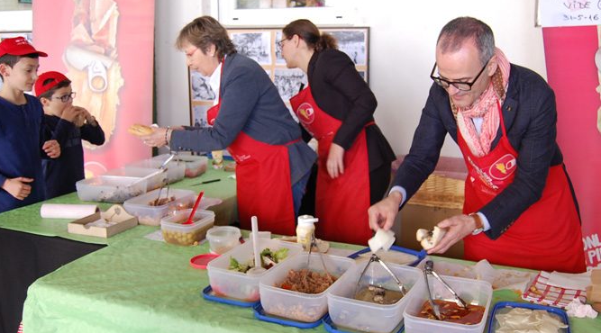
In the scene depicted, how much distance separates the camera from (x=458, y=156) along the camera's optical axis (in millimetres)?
3608

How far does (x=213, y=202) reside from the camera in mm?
2678

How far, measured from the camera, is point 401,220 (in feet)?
12.1

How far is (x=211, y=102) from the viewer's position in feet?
14.0

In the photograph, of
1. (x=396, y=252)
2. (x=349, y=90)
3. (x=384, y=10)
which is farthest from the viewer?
(x=384, y=10)

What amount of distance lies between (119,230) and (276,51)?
82.9 inches

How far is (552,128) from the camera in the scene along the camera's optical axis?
1812 mm

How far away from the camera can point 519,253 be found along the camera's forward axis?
79.2 inches

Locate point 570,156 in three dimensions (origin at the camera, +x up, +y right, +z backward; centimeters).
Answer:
(6, 146, -302)

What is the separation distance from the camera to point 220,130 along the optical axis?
97.4 inches

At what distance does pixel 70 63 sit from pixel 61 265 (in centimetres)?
254

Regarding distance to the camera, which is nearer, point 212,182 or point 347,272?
point 347,272

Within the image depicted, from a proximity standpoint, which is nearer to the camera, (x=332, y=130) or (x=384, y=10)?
(x=332, y=130)

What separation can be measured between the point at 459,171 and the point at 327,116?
109cm

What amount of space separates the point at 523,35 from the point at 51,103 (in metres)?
2.83

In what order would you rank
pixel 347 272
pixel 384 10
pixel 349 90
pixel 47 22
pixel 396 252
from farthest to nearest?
pixel 47 22, pixel 384 10, pixel 349 90, pixel 396 252, pixel 347 272

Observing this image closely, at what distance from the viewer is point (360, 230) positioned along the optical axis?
302 centimetres

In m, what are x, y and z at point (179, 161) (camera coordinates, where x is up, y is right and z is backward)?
(0.03, -0.72, -3.35)

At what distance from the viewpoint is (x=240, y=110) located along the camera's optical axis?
248 centimetres

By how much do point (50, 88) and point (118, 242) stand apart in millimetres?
1546

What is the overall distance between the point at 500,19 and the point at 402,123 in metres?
0.88

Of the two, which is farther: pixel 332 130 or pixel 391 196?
pixel 332 130

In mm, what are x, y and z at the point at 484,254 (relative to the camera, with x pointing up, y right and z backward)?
(-322, 674, -2050)
